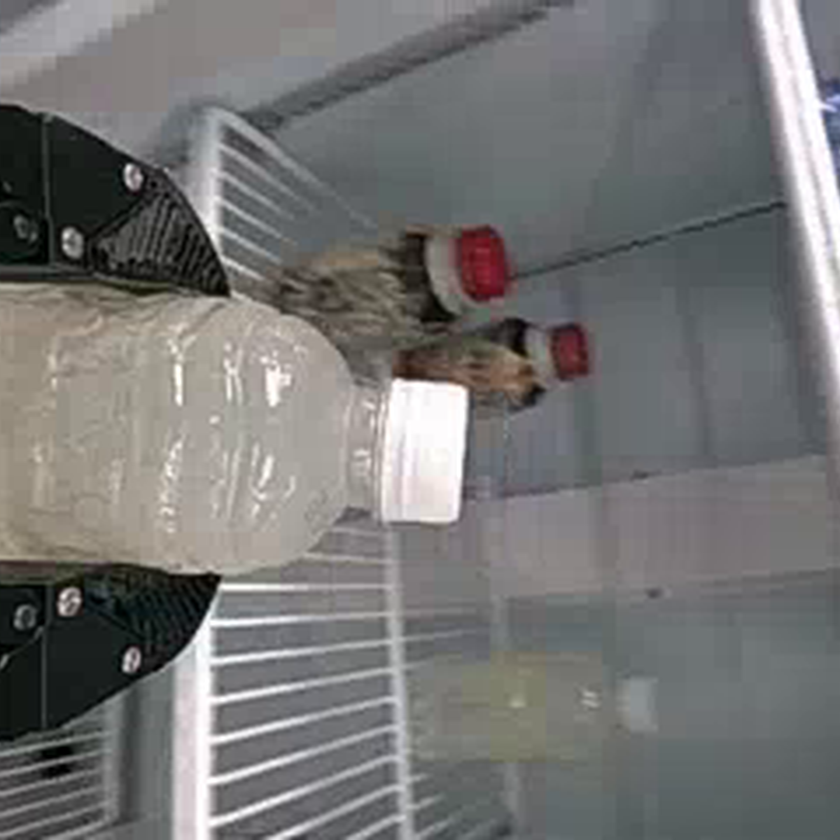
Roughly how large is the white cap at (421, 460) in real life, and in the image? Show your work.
Actual size ≈ 2.9 cm
Edges: (417, 518), (428, 382)
Size in the image = sqrt((428 - 417)^2 + (518 - 382)^2) = 136 px
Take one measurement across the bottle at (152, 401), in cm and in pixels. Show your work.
Actual size ≈ 5.3 cm
Edges: (146, 563), (157, 294)
Size in the image = sqrt((157 - 146)^2 + (563 - 294)^2) = 269 px
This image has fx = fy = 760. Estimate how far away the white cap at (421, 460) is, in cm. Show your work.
Distance = focal length * actual size / size in the image = 760 * 2.9 / 136 = 16.2 cm
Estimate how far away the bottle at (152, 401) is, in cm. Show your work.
Distance = focal length * actual size / size in the image = 760 * 5.3 / 269 = 15.0 cm
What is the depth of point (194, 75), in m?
0.40
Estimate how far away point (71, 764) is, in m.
0.75
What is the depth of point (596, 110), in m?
0.47
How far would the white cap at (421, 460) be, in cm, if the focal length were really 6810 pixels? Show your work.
Distance = focal length * actual size / size in the image = 6810 * 2.9 / 136 = 145.2 cm
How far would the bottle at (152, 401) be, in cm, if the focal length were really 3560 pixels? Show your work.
Distance = focal length * actual size / size in the image = 3560 * 5.3 / 269 = 70.1 cm
